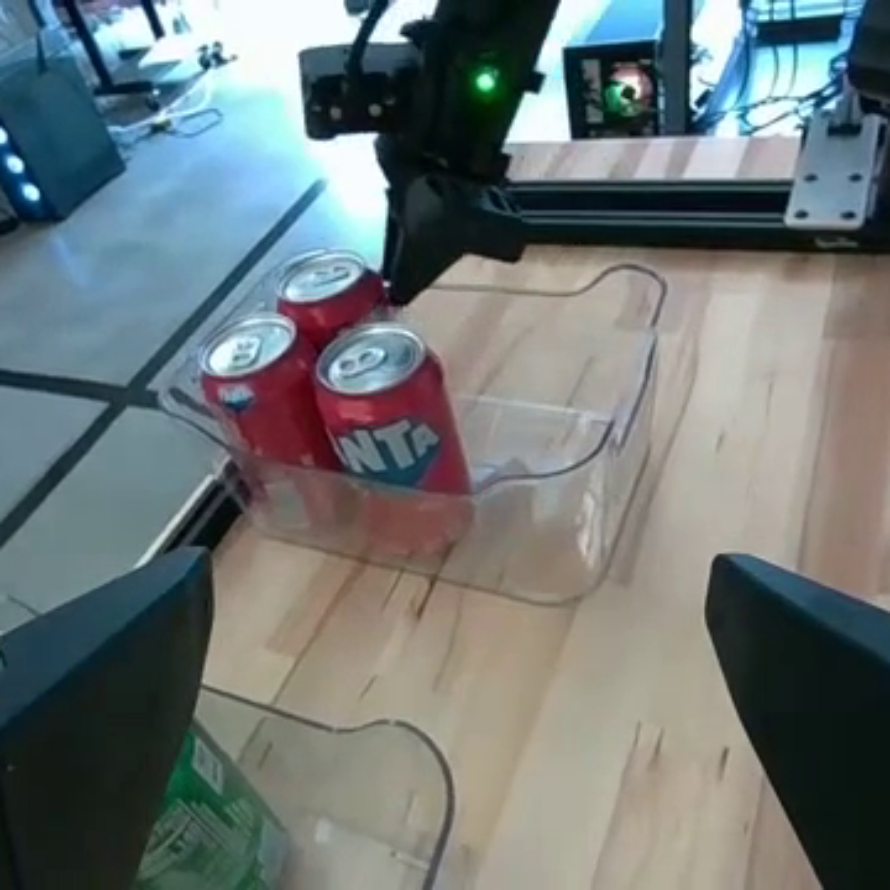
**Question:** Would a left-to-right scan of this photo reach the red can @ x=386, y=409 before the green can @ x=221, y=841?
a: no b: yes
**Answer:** a

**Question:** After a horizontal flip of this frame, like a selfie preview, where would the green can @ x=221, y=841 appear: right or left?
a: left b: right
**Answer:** b

